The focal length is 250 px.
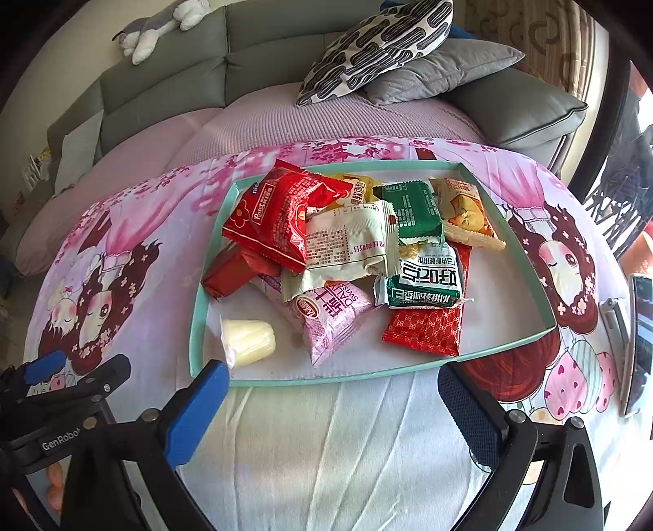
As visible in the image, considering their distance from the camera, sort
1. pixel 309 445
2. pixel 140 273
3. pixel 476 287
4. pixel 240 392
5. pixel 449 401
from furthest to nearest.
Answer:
pixel 140 273, pixel 476 287, pixel 240 392, pixel 309 445, pixel 449 401

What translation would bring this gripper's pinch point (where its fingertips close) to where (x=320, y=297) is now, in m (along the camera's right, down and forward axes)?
(-0.008, -0.031, 0.042)

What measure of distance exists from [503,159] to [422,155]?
0.167 meters

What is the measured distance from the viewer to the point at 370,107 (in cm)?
41.8

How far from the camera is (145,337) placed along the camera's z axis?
20.6cm

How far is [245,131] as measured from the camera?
0.426 metres

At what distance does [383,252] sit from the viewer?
0.154 metres

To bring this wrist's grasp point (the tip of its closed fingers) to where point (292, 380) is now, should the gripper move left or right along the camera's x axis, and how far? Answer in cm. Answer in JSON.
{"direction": "left", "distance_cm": 2.9}

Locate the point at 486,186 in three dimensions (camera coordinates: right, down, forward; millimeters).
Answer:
(217, -144, 282)

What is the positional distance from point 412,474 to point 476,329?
0.411ft

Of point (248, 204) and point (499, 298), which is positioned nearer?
point (248, 204)

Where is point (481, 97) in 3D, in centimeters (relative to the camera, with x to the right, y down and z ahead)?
(33.5, -42.6, 36.2)

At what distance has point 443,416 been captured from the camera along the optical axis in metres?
0.151

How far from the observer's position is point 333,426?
0.515 ft

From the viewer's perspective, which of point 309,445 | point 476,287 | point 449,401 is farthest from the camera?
point 476,287

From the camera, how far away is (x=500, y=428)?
0.185 ft

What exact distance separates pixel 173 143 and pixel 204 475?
0.792 m

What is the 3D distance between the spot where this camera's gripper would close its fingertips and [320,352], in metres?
0.039

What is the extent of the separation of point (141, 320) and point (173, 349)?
67 millimetres

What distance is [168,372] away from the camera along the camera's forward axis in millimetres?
186

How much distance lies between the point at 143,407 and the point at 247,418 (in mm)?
115

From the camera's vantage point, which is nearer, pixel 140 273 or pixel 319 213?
pixel 319 213

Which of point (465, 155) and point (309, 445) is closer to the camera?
point (309, 445)

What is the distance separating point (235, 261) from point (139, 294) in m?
0.169

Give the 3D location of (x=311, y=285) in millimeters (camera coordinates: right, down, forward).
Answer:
(-14, -2, 171)

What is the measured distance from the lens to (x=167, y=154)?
514 millimetres

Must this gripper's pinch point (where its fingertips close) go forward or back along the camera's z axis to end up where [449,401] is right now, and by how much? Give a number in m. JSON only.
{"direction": "back", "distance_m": 0.037}
